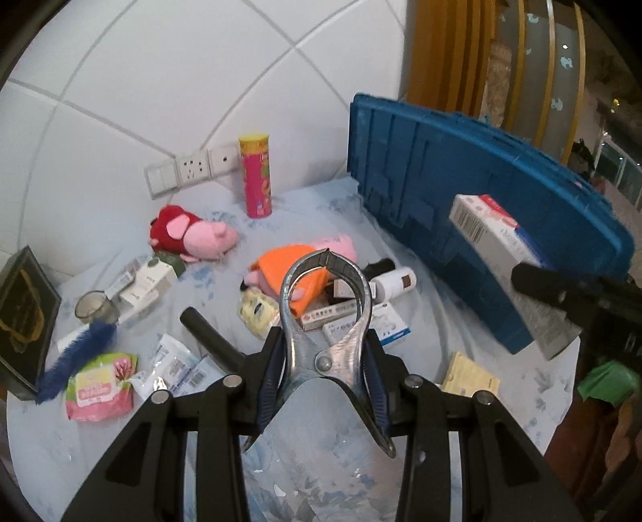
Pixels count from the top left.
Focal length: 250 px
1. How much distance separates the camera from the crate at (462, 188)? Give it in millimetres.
301mm
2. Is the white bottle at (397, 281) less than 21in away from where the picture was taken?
Yes
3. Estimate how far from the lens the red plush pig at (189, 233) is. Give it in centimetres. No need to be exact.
42cm
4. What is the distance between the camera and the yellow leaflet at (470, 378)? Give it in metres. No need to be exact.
0.29m
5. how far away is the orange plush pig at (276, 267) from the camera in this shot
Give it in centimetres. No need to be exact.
36cm
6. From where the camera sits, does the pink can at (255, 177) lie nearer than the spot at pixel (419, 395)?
No
